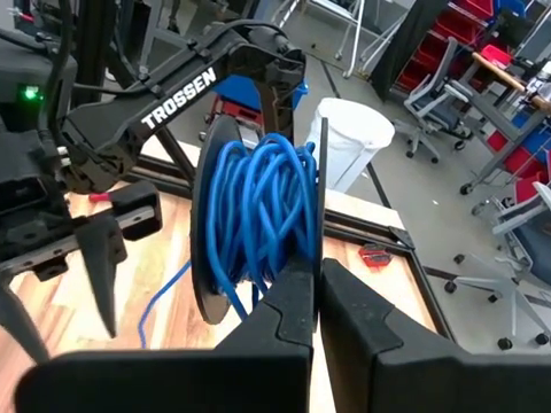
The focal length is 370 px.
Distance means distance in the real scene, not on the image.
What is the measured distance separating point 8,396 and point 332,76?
15.059 feet

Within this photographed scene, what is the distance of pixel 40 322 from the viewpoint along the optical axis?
45.0cm

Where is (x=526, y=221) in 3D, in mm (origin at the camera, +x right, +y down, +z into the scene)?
(1364, 84, 1983)

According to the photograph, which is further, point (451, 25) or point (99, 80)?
point (451, 25)

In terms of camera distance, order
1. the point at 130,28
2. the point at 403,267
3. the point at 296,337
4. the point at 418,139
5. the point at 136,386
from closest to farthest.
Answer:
1. the point at 136,386
2. the point at 296,337
3. the point at 403,267
4. the point at 130,28
5. the point at 418,139

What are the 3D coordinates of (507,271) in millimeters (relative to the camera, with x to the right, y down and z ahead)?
(1526, 426, 2396)

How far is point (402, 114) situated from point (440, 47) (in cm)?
95.8

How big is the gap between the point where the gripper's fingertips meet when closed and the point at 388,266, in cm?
76.0

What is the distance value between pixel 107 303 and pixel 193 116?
231.8 cm

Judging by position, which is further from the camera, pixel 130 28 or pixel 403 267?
pixel 130 28

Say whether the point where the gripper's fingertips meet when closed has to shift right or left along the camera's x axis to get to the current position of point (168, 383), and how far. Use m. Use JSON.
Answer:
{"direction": "left", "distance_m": 0.022}

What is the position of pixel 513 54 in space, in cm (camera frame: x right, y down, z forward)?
(255.8, -163.4, 392.4)

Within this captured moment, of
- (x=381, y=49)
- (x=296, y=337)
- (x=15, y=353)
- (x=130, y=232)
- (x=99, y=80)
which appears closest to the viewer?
(x=296, y=337)

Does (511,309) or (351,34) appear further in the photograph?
(351,34)

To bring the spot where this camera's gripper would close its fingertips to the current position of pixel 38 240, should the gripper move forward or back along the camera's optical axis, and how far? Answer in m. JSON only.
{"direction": "forward", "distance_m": 0.147}

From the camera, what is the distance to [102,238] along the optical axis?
264 millimetres

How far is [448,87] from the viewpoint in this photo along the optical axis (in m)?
3.307

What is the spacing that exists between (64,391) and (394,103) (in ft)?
16.093

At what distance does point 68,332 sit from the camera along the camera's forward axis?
1.492ft

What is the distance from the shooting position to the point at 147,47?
2.347m

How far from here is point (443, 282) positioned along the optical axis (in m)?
2.247

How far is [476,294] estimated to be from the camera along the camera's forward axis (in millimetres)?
2266

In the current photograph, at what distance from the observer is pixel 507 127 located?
3.200 metres

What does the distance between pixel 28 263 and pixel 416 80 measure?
4986 mm

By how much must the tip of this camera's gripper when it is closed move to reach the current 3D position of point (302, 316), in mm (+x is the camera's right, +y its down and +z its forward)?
(-7, 1, -40)

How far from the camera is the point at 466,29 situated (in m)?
4.218

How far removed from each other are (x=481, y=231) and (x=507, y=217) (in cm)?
101.1
